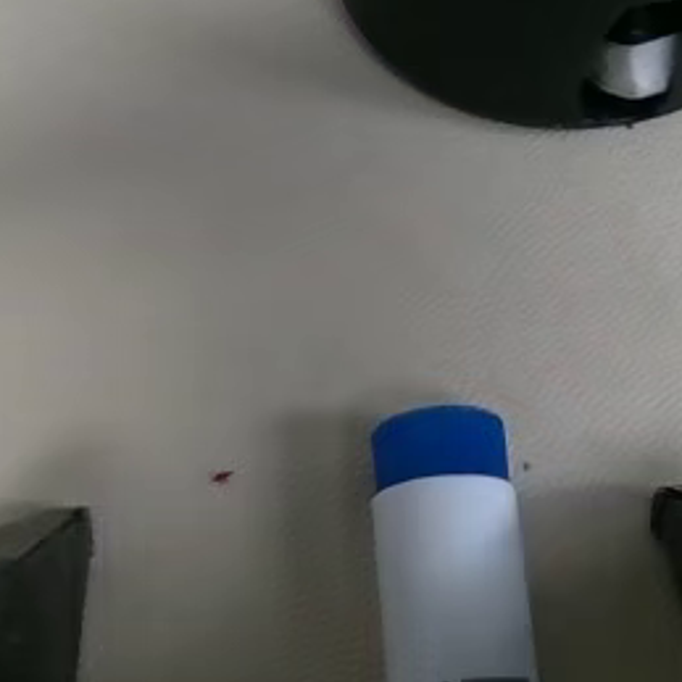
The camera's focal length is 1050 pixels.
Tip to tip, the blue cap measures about 1.2 cm.
